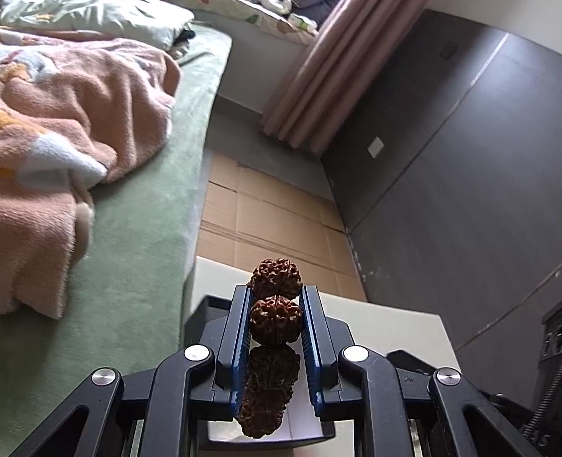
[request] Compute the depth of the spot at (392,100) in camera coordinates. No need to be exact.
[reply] Roughly 55 inches.
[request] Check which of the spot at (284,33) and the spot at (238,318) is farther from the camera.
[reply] The spot at (284,33).
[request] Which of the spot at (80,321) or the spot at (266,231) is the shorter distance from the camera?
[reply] The spot at (80,321).
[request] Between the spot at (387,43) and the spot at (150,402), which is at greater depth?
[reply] The spot at (387,43).
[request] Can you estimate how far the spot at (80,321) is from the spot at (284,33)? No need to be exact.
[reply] Roughly 64 inches.
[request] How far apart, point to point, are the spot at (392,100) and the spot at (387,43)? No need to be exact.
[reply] Roughly 13 inches.
